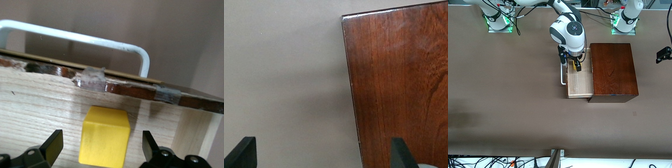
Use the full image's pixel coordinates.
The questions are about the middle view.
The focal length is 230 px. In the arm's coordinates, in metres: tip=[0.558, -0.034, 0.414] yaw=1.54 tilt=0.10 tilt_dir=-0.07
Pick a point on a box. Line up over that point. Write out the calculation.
Box: pixel (430, 89)
Spot straight below the gripper: (334, 51)
Error right in the picture ≈ 0.162 m
Error up in the picture ≈ -0.035 m
Picture right, in the arm's axes = (cos(yaw), sin(yaw)) = (cos(1.54), sin(1.54)) = (0.031, 1.000)
Picture up, in the arm's axes = (-sin(yaw), cos(yaw)) = (-1.000, 0.031)
Move = error right * picture right + error up * picture up = 0.162 * (0.031, 1.000) + (-0.035) * (-1.000, 0.031) = (0.040, 0.161) m
Target = tip + move = (0.558, -0.034) + (0.040, 0.161) = (0.598, 0.127) m
Distance to move = sqrt(0.040^2 + 0.161^2) = 0.166 m
Lined up before the move (within 0.02 m)? 0.166 >= 0.02, so no
